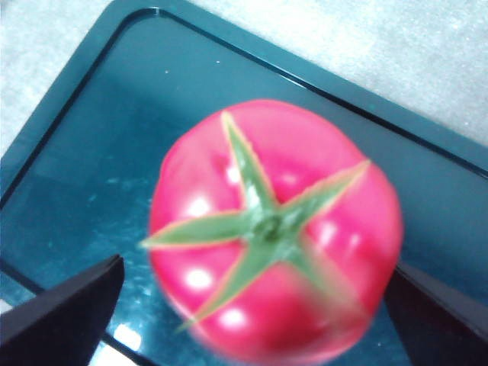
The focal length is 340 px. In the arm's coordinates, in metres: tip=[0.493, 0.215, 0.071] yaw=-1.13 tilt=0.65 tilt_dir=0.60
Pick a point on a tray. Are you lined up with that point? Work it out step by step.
Tray: at (77, 153)
Where the gripper would land if it went straight down: (252, 264)
Offset right in the picture ≈ -0.083 m
Offset up in the picture ≈ 0.050 m
Picture right, in the arm's axes = (cos(yaw), sin(yaw)) = (cos(-1.13), sin(-1.13)) = (0.427, -0.904)
Picture up, in the arm's axes = (-sin(yaw), cos(yaw)) = (0.904, 0.427)
Move = offset right × picture right + offset up × picture up = -0.083 × (0.427, -0.904) + 0.050 × (0.904, 0.427) = (0.010, 0.096) m
Target = tip + move = (0.493, 0.215) + (0.010, 0.096) = (0.503, 0.311) m
Distance to move = √(0.010² + 0.096²) = 0.097 m
Lined up (within 0.02 m)? 0.097 ≥ 0.02, so no
